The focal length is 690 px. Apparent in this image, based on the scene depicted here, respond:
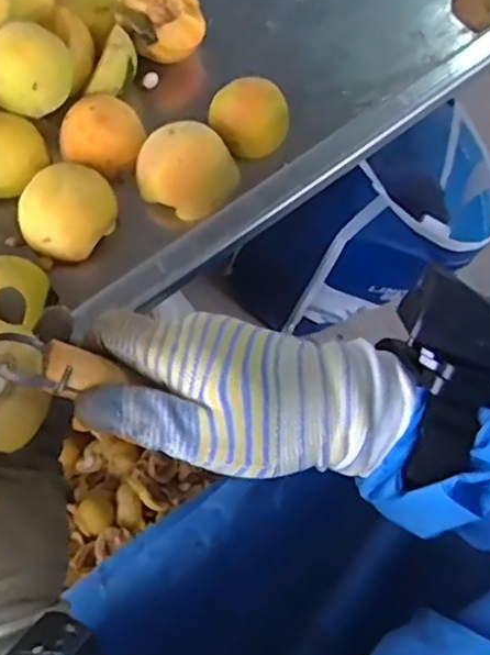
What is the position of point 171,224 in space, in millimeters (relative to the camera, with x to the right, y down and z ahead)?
(-54, -74, 494)

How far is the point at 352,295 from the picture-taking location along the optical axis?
751mm

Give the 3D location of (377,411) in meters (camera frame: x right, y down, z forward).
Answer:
(0.058, 0.038, 0.312)

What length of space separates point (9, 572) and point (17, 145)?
30.0cm

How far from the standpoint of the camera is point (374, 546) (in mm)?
371

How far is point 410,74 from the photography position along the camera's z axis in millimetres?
538

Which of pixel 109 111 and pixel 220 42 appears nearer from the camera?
pixel 109 111

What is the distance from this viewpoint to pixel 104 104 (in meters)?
0.470

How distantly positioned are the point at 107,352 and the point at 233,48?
0.336m

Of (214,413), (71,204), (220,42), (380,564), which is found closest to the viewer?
(214,413)

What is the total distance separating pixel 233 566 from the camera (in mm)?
370

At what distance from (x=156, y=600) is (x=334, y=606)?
9.5 cm

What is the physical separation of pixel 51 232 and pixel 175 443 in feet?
0.663

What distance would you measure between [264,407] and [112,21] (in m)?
0.335

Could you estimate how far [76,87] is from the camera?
47.9cm

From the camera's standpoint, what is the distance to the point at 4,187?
1.519ft

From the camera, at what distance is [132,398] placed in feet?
0.978

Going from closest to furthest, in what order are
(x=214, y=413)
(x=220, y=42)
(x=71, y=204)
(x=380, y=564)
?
1. (x=214, y=413)
2. (x=380, y=564)
3. (x=71, y=204)
4. (x=220, y=42)

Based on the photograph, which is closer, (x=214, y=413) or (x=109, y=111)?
(x=214, y=413)

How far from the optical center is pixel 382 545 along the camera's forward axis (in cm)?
37.0

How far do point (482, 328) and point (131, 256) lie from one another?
0.255 m

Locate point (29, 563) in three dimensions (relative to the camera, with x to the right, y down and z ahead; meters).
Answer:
(-0.087, 0.094, 0.270)
